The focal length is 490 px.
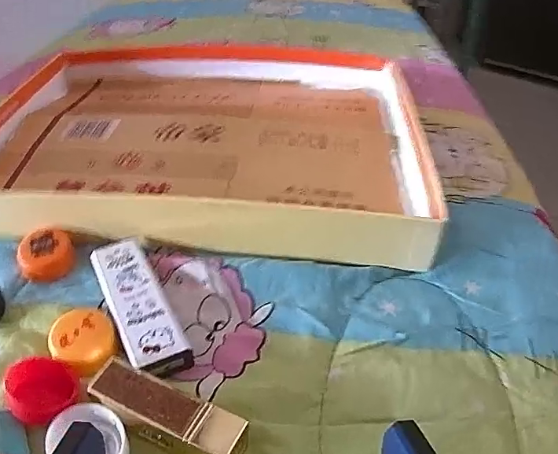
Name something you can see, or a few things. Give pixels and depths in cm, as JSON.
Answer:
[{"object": "gold box", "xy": [173, 417], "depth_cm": 15.5}]

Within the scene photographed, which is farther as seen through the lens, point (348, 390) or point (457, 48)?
point (457, 48)

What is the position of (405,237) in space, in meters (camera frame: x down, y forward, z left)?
(0.004, 0.223, -0.060)

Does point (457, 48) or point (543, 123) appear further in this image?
point (457, 48)

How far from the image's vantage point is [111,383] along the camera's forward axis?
16.4cm

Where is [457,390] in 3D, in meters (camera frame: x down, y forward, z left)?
(0.066, 0.185, -0.076)

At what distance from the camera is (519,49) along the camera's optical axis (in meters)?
2.017

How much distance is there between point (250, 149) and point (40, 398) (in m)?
0.208

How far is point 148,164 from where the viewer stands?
11.89 inches

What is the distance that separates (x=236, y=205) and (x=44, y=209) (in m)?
0.102

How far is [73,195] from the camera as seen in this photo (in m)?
0.223

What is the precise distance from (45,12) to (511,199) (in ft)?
1.958

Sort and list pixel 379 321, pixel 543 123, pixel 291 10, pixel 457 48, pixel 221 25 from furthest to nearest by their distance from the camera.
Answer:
pixel 457 48 → pixel 543 123 → pixel 291 10 → pixel 221 25 → pixel 379 321

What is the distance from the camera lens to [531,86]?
199.9 cm

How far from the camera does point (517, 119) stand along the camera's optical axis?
5.511ft

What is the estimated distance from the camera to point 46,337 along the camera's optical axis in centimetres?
19.5

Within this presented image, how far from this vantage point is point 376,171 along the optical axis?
1.001 feet

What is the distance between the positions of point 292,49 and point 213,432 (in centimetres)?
33.0
